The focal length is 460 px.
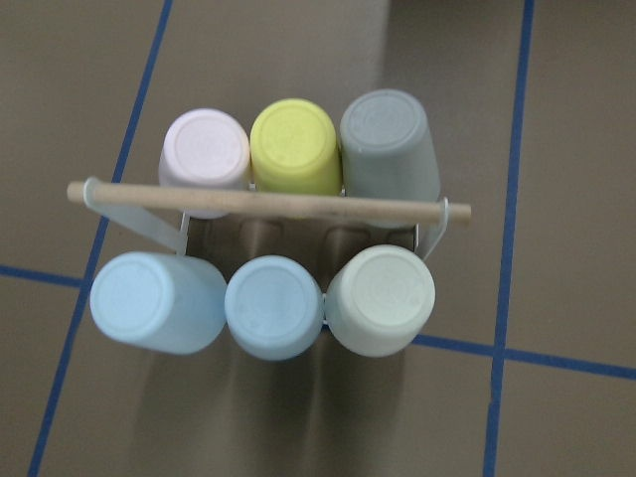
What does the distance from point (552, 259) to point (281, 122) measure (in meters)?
0.289

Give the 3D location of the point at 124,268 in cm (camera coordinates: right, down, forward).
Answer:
(-12.5, 2.0, 29.6)

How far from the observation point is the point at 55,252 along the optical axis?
469mm

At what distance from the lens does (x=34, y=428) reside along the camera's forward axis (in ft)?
1.409

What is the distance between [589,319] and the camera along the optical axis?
413mm

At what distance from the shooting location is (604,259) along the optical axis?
0.424 m

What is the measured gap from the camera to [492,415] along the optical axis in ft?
1.315

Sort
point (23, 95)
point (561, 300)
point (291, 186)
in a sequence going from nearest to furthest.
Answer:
1. point (291, 186)
2. point (561, 300)
3. point (23, 95)

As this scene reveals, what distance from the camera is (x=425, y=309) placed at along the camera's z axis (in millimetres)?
274

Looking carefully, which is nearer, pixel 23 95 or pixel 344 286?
pixel 344 286

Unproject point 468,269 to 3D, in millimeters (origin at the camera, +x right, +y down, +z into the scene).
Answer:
(140, 31, 432)

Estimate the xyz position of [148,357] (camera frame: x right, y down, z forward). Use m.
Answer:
(-0.162, 0.114, 0.436)

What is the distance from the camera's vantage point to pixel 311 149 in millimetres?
299

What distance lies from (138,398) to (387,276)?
0.939 ft

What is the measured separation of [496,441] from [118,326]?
0.322 meters

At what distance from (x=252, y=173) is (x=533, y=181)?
0.284m

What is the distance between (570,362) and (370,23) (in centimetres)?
39.5

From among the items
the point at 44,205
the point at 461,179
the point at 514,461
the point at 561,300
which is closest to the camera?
the point at 514,461

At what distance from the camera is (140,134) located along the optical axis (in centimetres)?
49.3

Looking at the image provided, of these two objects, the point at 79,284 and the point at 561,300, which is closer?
the point at 561,300

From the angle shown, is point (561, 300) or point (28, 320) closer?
point (561, 300)

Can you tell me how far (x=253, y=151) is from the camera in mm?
304

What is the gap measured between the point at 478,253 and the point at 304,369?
195 millimetres
